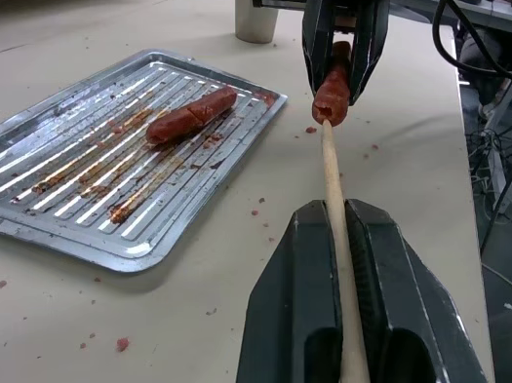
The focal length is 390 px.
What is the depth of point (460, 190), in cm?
28.3
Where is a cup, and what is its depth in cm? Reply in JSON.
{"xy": [255, 22], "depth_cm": 46.8}
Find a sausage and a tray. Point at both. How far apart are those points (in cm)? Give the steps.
Sausage: pixel (192, 117), depth ≈ 27.9 cm
Tray: pixel (88, 192), depth ≈ 21.7 cm
Difference across the image ≈ 6.8 cm
Depth difference = 27.9 - 21.7 = 6.2 cm
Distance = √(difference across the image² + depth difference²) = √(6.8² + 6.2²) = 9.2 cm
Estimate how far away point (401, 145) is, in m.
0.322
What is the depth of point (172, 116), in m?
0.271
